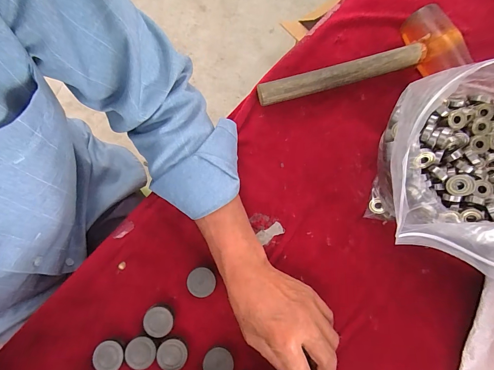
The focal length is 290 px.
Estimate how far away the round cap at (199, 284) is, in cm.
33.6
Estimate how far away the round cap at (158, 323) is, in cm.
32.4
